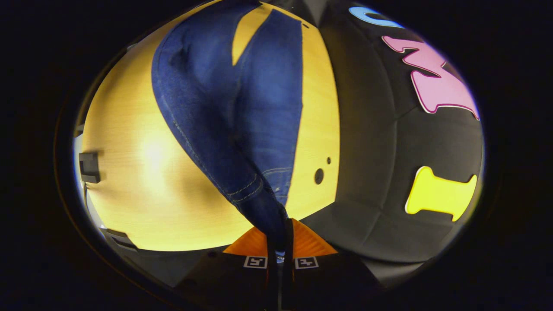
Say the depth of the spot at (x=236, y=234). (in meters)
0.236
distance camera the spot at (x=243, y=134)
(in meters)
0.219
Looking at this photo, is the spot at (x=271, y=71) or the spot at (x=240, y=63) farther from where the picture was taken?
spot at (x=271, y=71)
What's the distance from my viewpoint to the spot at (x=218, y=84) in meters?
0.174
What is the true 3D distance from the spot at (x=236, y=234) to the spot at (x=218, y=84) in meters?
0.316
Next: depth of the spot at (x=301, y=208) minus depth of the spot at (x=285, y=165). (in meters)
0.073
